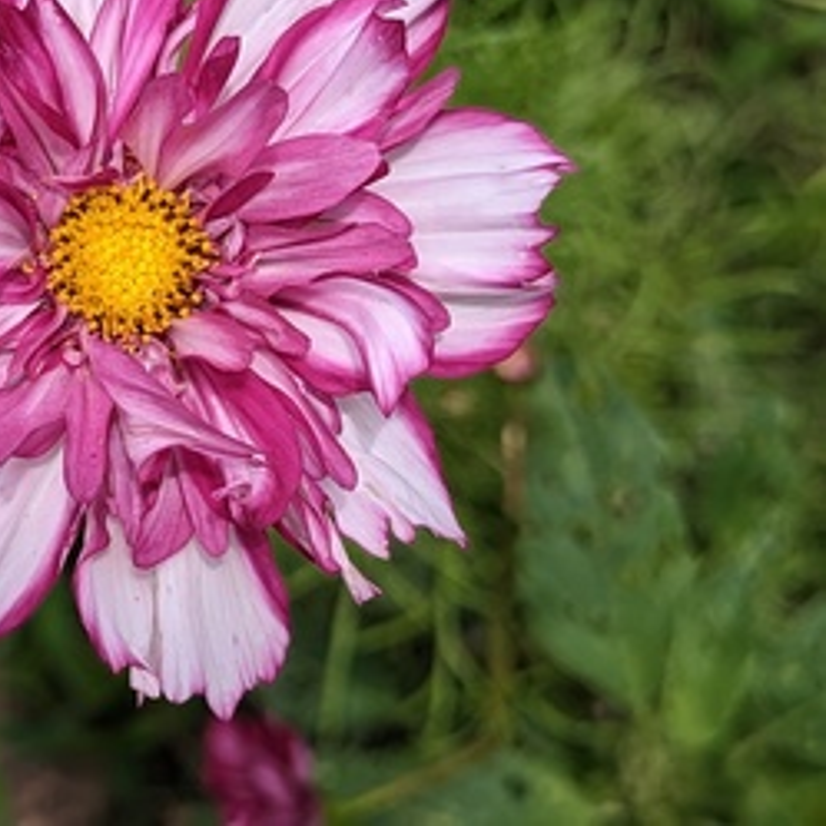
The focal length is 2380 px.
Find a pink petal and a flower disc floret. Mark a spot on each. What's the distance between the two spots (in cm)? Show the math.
Pink petal: at (479, 230), depth ≈ 19.6 cm
Flower disc floret: at (127, 260), depth ≈ 20.1 cm
Gap across the image ≈ 2.9 cm
Depth gap = 20.1 - 19.6 = 0.5 cm
Straight-line distance = √(gap across the image² + depth gap²) = √(2.9² + 0.5²) = 2.9 cm
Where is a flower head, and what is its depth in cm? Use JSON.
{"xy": [140, 263], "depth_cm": 20.1}
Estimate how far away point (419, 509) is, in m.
0.20
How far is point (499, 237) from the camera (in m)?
0.20
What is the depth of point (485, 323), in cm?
19.8
